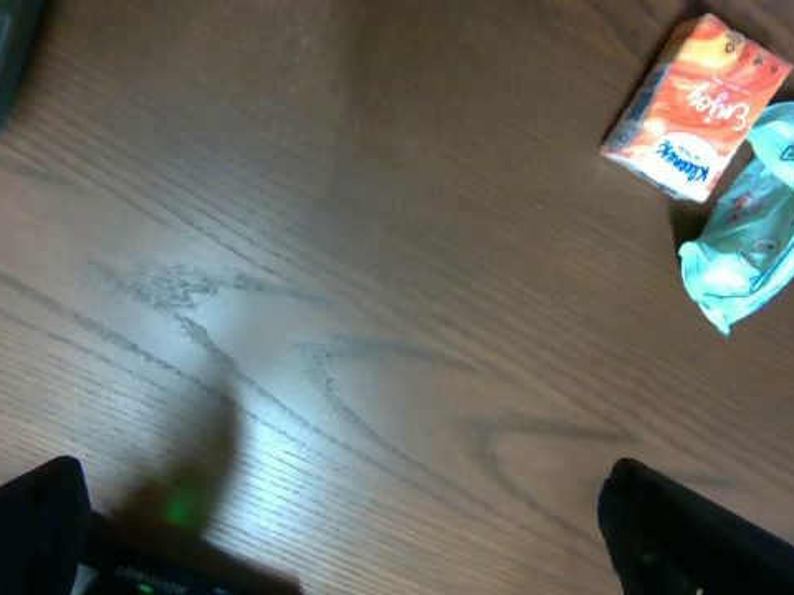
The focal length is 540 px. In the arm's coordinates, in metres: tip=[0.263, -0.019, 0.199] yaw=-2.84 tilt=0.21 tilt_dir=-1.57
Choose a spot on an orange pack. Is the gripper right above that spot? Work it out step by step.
Orange pack: pixel (695, 106)
Going straight down, the gripper lands at: (317, 259)
Offset right in the image ≈ 0.181 m
Offset up in the image ≈ 0.082 m
Image right, in the arm's axes = (cos(yaw), sin(yaw)) = (cos(-2.84), sin(-2.84)) = (-0.955, -0.297)
Image up, in the arm's axes = (-sin(yaw), cos(yaw)) = (0.297, -0.955)
Move = offset right × image right + offset up × image up = 0.181 × (-0.955, -0.297) + 0.082 × (0.297, -0.955) = (-0.149, -0.132) m
Target = tip + move = (0.263, -0.019) + (-0.149, -0.132) = (0.114, -0.151) m
Length of the move = √((-0.149)² + (-0.132)²) = 0.199 m
Lined up (within 0.02 m)? 0.199 ≥ 0.02, so no
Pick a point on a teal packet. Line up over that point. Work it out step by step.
Teal packet: pixel (768, 217)
Going straight down, the gripper lands at: (317, 259)
Offset right in the image ≈ 0.232 m
Offset up in the image ≈ 0.028 m
Image right, in the arm's axes = (cos(yaw), sin(yaw)) = (cos(-2.84), sin(-2.84)) = (-0.955, -0.297)
Image up, in the arm's axes = (-sin(yaw), cos(yaw)) = (0.297, -0.955)
Move = offset right × image right + offset up × image up = 0.232 × (-0.955, -0.297) + 0.028 × (0.297, -0.955) = (-0.213, -0.096) m
Target = tip + move = (0.263, -0.019) + (-0.213, -0.096) = (0.050, -0.115) m
Length of the move = √((-0.213)² + (-0.096)²) = 0.234 m
Lined up before moving (within 0.02 m)? 0.234 ≥ 0.02, so no
